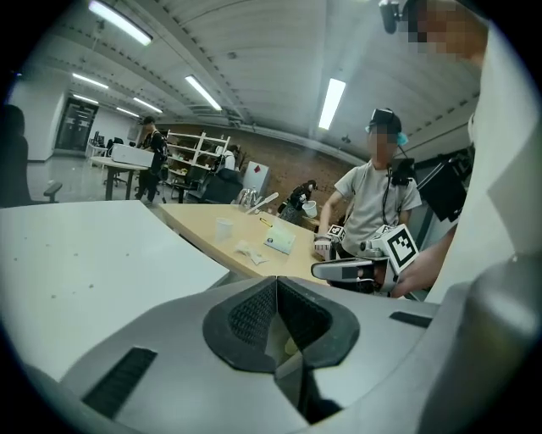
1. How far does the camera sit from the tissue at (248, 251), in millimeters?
445
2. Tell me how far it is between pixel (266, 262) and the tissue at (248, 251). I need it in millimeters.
75
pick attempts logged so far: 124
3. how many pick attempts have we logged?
We've logged 124 pick attempts so far.
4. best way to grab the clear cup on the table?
Grip the sides gently, don't crush it.
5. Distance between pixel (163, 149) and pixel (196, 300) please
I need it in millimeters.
2763
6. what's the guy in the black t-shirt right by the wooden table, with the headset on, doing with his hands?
His t-shirt is light grey, not black.
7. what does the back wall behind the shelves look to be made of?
Brick, by the look of it.
